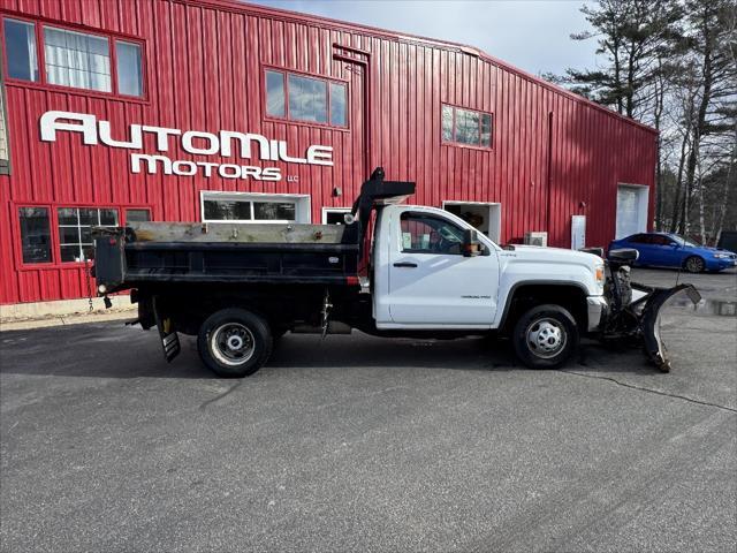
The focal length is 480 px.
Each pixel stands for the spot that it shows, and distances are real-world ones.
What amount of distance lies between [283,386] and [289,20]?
33.2 ft

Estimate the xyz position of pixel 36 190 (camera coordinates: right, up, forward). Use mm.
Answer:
(-6684, 1726, 9641)

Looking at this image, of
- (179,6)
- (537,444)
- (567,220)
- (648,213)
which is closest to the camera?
(537,444)

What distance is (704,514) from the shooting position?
9.36 ft

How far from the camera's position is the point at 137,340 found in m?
7.77

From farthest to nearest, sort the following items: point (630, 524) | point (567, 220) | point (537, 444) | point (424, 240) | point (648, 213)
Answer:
point (648, 213) > point (567, 220) > point (424, 240) > point (537, 444) > point (630, 524)

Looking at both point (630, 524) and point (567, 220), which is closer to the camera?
point (630, 524)

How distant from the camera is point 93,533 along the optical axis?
9.02 feet

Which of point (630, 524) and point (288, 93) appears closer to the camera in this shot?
point (630, 524)

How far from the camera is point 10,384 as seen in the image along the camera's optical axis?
18.3 ft

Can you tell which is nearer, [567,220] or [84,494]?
[84,494]

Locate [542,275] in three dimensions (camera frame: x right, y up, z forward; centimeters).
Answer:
(208, 1, 571)

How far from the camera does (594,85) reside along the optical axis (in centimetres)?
3203

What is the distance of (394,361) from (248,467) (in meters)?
3.08

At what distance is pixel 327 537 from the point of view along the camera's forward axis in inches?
106

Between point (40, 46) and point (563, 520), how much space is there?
1181 cm

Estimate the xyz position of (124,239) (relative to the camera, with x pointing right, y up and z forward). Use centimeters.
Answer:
(-279, 43, 549)

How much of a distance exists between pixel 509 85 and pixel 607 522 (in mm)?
15852

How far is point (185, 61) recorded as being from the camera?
10953 mm

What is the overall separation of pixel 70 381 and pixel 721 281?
56.5 feet

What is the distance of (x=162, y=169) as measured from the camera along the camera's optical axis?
10.9m

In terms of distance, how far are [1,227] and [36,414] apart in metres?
6.61

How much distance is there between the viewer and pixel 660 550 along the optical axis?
254 cm
